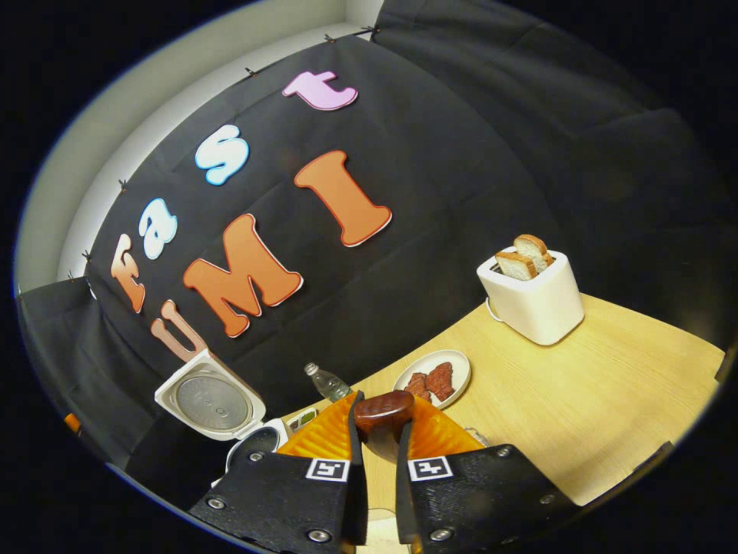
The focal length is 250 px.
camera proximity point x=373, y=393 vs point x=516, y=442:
point x=516, y=442
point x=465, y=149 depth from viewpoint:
0.623 m
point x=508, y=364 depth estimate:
0.421 m
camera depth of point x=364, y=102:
0.601 m
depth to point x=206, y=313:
0.732 m
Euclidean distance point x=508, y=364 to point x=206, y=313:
0.925 m
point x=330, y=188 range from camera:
0.666 m
